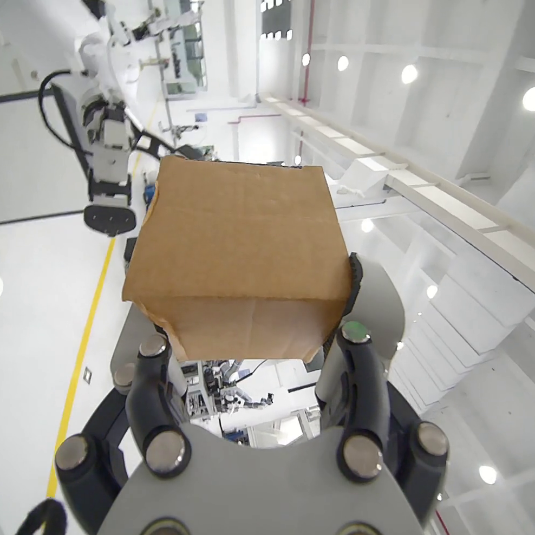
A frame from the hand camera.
distance from camera to the carton at (236,255)? (Unit: cm) Digits only.
Answer:
9.6
Judging by the image, how wide do you think the carton at (236,255) is? (Unit: cm) Digits only.
Answer:
7.8
